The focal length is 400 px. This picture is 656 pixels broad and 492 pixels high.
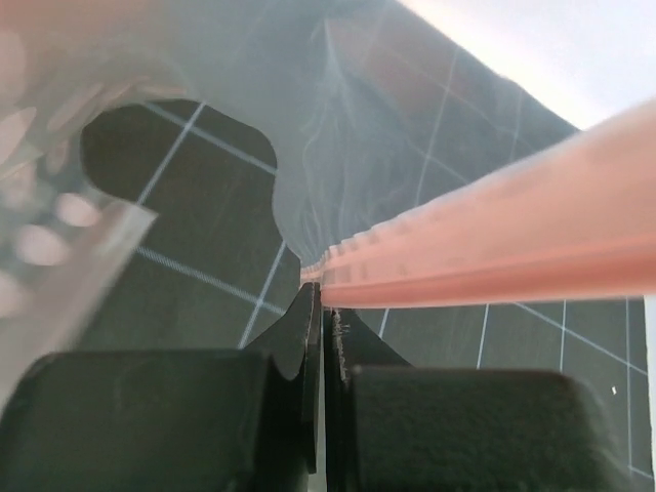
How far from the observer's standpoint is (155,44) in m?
0.338

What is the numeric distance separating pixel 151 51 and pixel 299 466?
364mm

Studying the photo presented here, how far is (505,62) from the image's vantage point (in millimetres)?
518

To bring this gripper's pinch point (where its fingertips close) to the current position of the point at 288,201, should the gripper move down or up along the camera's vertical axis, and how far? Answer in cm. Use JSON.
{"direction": "up", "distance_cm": 5.5}

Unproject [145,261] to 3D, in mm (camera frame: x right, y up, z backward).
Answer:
(-128, -11, -277)

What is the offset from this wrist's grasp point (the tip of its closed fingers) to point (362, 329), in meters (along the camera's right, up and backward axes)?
(0.011, -0.003, 0.050)

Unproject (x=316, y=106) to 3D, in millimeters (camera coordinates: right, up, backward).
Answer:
(-13, 134, -384)

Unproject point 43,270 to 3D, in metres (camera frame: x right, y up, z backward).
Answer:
(-0.182, -0.016, -0.253)

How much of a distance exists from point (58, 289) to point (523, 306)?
40.7cm

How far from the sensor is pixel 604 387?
1.398 ft

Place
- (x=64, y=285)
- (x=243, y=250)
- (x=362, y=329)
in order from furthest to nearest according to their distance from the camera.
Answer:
(x=243, y=250), (x=64, y=285), (x=362, y=329)

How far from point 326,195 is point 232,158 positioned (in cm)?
8.6

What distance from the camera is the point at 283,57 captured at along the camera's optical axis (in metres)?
0.387

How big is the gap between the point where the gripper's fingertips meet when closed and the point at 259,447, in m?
0.112

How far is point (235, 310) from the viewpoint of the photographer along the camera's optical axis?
292 mm

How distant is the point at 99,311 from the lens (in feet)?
0.844

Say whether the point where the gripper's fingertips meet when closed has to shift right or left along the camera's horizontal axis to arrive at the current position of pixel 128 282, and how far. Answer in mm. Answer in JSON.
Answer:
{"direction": "left", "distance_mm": 133}

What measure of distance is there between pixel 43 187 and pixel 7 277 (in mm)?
64

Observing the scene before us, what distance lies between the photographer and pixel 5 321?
236 millimetres

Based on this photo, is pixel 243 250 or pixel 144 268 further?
pixel 243 250

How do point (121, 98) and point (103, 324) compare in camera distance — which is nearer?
point (103, 324)

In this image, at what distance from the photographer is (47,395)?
3.1cm

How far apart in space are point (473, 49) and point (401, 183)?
251 mm

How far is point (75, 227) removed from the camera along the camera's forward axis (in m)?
0.267

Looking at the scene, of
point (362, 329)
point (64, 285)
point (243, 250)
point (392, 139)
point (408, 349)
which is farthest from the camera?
point (392, 139)

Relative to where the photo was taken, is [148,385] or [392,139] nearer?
[148,385]

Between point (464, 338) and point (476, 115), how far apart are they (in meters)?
0.269
